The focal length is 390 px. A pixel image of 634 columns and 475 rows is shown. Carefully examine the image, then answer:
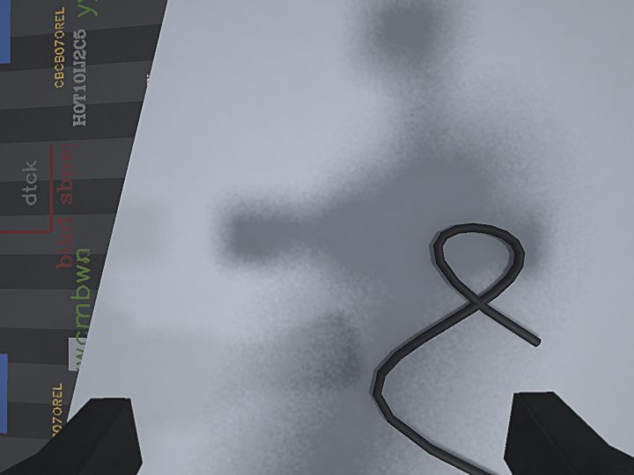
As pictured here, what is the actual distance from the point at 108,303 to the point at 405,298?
16.5 centimetres

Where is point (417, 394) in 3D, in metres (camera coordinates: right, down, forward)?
(0.051, 0.079, 0.195)

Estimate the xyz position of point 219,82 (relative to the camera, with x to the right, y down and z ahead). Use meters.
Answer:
(-0.053, -0.085, 0.212)

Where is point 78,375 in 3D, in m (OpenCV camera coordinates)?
(-0.136, 0.079, 0.221)

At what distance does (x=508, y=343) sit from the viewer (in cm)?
19.0

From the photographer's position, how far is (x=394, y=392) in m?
0.197

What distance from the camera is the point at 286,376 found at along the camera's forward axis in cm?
20.4

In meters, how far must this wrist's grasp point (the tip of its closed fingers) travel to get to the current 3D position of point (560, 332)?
0.145

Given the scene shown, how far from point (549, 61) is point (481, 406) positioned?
0.173 meters

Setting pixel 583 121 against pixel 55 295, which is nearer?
pixel 583 121

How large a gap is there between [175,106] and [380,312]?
0.159m

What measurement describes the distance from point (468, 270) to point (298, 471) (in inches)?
5.38

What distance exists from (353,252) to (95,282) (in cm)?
14.8

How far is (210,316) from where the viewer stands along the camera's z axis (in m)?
0.211

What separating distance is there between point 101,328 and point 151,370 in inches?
1.50

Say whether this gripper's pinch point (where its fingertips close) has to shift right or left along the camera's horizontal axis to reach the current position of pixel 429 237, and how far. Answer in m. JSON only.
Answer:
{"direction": "right", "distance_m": 0.055}

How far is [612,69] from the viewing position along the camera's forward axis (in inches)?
7.31

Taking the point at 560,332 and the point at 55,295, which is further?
the point at 55,295

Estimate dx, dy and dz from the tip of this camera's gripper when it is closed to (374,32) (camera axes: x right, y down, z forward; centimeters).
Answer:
(2.9, -15.7, 10.1)

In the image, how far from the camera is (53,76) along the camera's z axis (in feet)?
0.744

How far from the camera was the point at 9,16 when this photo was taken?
9.11 inches

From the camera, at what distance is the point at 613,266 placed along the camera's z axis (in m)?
0.184

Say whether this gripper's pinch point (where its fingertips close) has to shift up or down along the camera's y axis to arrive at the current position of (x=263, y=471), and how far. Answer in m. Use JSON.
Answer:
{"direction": "down", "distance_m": 0.075}

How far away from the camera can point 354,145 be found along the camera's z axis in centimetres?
20.2

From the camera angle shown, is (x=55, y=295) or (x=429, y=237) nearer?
(x=429, y=237)
